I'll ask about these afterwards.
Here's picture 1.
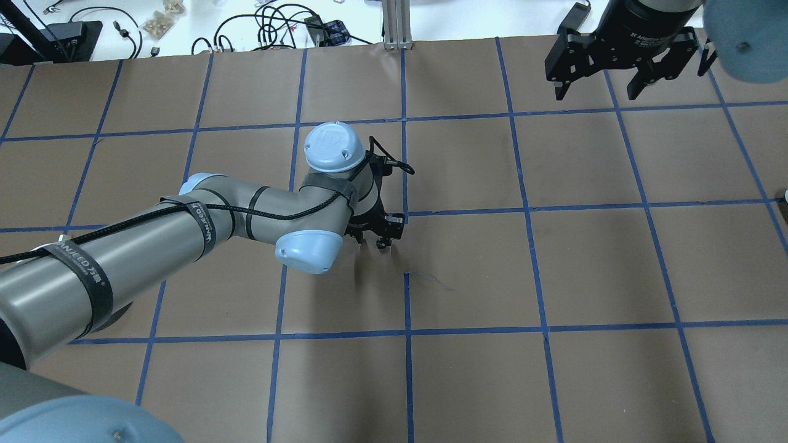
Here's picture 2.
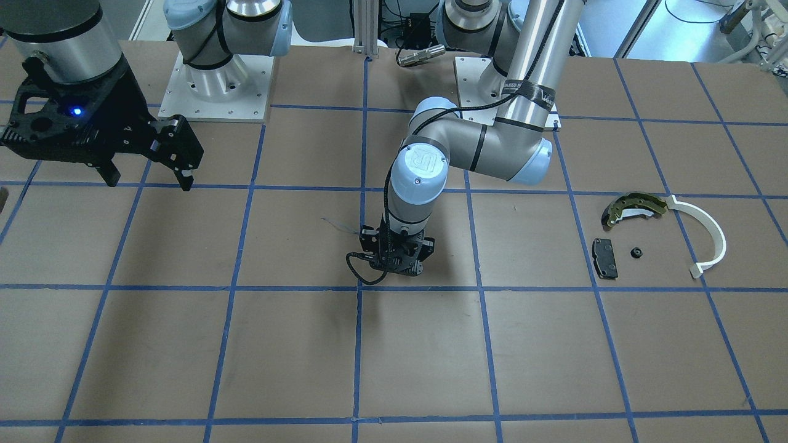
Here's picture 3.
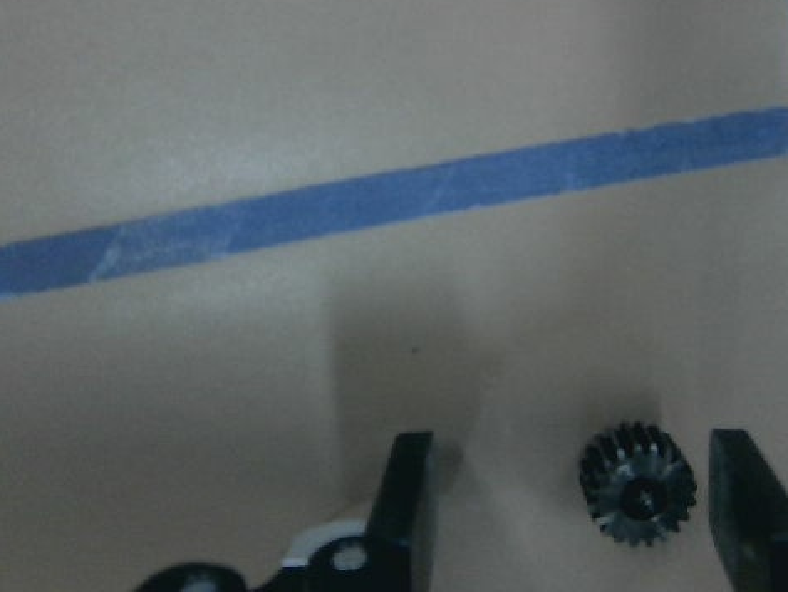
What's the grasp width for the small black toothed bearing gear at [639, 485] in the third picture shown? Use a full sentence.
Edge to edge, the small black toothed bearing gear at [639, 485] in the third picture shown spans 0.021 m.
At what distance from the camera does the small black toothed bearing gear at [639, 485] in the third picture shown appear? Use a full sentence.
The small black toothed bearing gear at [639, 485] in the third picture shown lies at roughly 0.152 m from the camera.
